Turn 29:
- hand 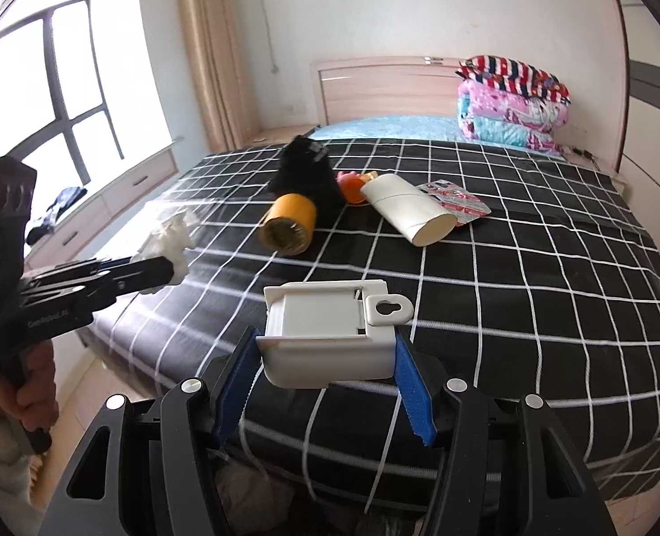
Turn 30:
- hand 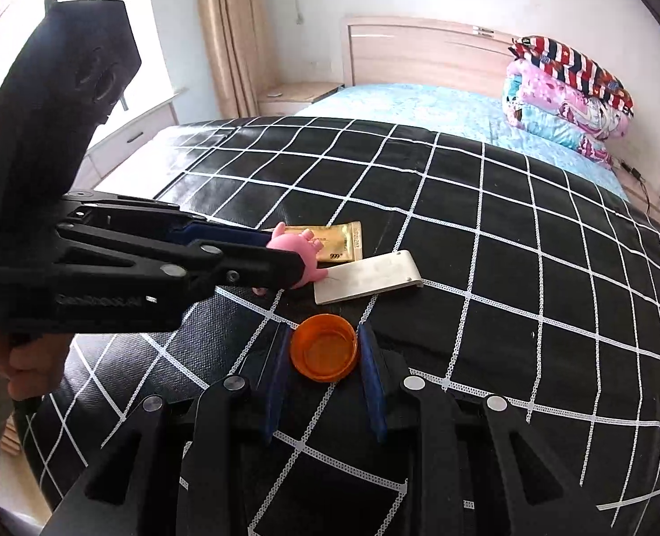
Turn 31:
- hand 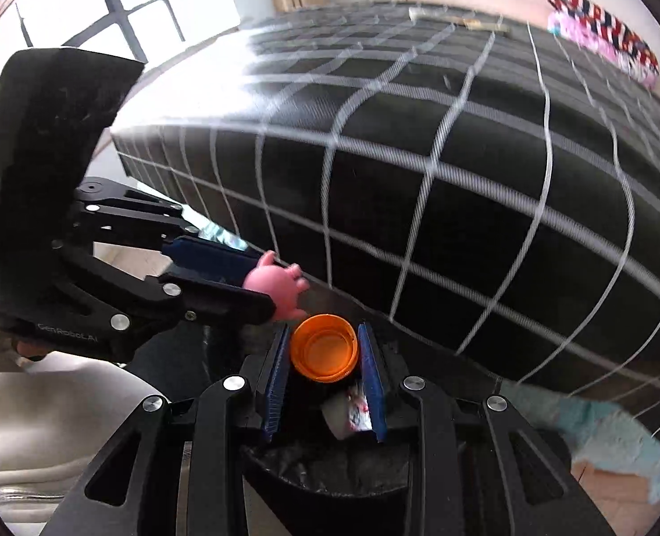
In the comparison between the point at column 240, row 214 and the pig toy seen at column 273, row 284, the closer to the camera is the pig toy seen at column 273, row 284.
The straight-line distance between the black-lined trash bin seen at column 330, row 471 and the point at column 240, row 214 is 0.21 meters.
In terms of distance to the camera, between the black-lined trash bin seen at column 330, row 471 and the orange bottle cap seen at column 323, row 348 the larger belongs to the black-lined trash bin.
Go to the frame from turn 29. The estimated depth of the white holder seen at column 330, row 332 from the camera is 0.11 meters.
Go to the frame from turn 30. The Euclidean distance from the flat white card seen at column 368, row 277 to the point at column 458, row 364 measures 0.06 meters.
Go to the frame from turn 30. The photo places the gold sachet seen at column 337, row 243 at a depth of 0.17 meters.
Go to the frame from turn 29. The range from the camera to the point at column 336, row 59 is 1.57 meters.
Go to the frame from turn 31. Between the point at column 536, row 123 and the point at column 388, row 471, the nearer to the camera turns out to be the point at column 536, row 123.
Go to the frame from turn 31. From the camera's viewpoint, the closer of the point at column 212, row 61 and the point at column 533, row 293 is the point at column 533, row 293.
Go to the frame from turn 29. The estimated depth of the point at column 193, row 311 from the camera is 0.23 meters.
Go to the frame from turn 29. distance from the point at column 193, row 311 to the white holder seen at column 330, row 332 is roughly 0.18 meters
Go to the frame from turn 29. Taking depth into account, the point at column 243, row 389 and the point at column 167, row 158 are 1.83 meters apart.
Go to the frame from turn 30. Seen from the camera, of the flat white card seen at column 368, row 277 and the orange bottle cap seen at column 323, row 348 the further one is the flat white card.
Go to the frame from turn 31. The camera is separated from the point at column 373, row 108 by 0.11 meters.
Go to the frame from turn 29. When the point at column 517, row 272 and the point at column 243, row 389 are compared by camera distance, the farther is the point at column 517, row 272.
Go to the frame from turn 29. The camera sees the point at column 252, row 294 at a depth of 0.24 meters.
